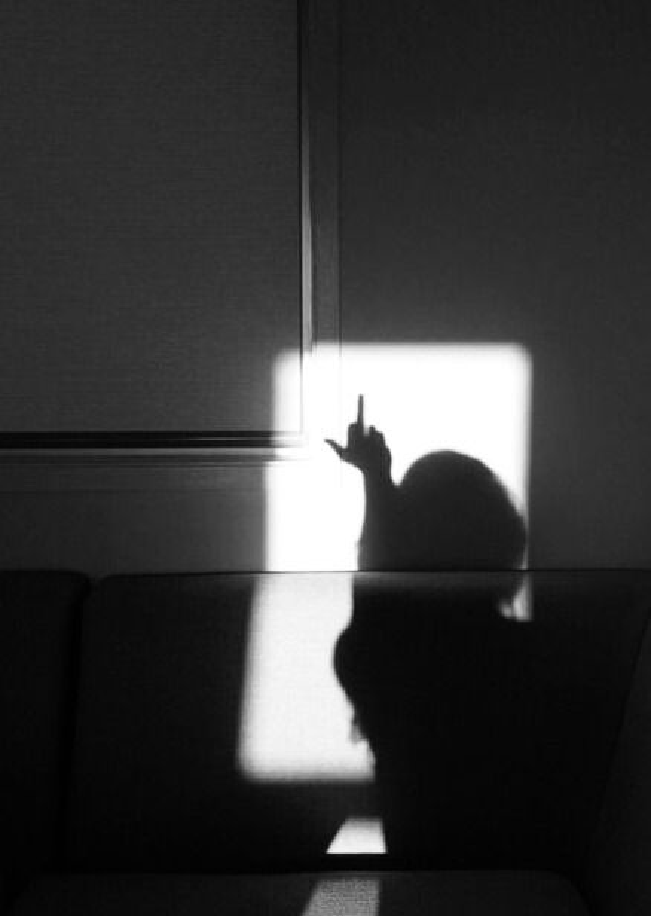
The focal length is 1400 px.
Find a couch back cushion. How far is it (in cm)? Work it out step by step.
Pixel: (185, 732)
Endpoints: (155, 577), (208, 869)
Size in the image = √((208 − 155)² + (869 − 577)²) = 297 px
Actual size ≈ 50.0 cm
Distance from the camera = focal length × actual size / size in the image = 1400 × 50.0 / 297 = 235.7 cm
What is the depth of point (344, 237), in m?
2.490
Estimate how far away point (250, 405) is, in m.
2.512
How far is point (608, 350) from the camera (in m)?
2.527
